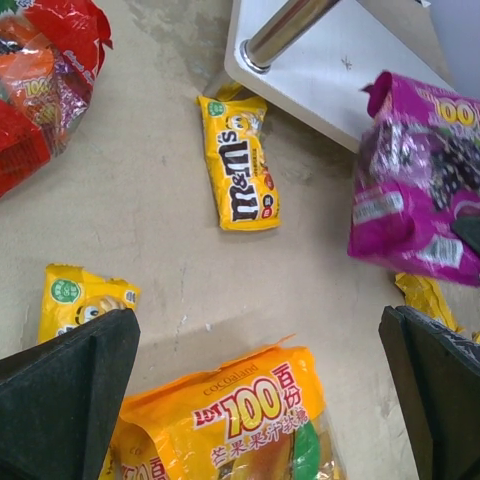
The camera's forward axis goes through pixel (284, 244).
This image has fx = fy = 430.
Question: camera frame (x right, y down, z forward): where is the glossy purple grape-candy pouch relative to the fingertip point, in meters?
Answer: 0.129, -0.089, 0.190

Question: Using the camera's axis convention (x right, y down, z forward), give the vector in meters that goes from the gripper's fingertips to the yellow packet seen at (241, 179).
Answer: -0.028, -0.079, 0.215

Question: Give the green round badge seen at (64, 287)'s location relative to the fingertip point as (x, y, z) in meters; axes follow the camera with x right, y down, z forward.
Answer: -0.120, 0.000, 0.099

